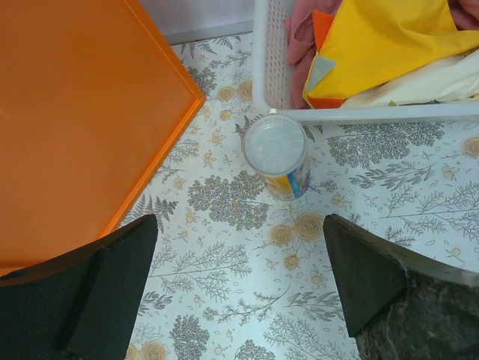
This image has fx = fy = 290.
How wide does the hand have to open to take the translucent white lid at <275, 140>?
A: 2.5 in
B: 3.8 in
A: 2.5 in
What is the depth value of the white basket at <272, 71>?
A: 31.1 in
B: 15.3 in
B: 15.3 in
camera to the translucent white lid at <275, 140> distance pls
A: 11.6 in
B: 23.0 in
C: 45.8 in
A: 11.6 in
